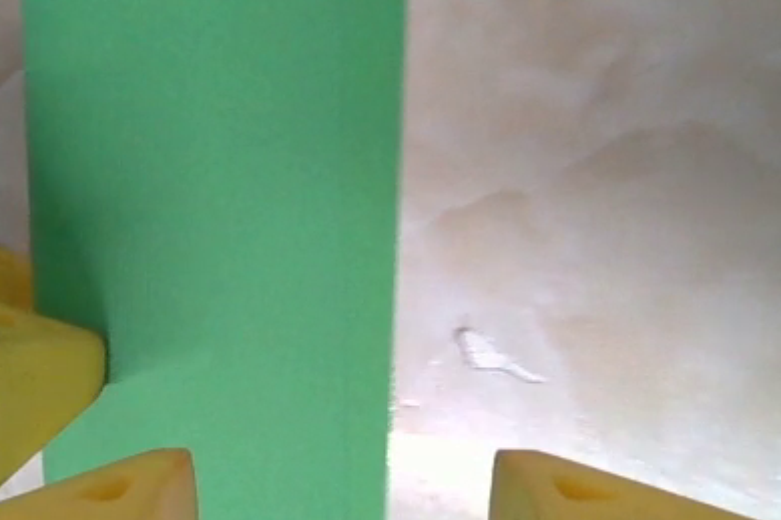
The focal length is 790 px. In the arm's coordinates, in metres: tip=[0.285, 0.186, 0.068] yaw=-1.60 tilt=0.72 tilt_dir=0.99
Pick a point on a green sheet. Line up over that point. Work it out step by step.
Green sheet: at (215, 47)
Where the gripper would land: (538, 363)
Gap right in the image ≈ -0.072 m
Gap up in the image ≈ 0.059 m
Image right, in the arm's axes = (cos(yaw), sin(yaw)) = (cos(-1.60), sin(-1.60)) = (-0.029, -1.000)
Image up, in the arm's axes = (-sin(yaw), cos(yaw)) = (1.000, -0.029)
Move = gap right * image right + gap up * image up = -0.072 * (-0.029, -1.000) + 0.059 * (1.000, -0.029) = (0.061, 0.070) m
New position = tip + move = (0.285, 0.186) + (0.061, 0.070) = (0.346, 0.256) m
Distance to move = sqrt(0.061^2 + 0.070^2) = 0.093 m
Lined up before moving (within 0.02 m)? 0.093 >= 0.02, so no
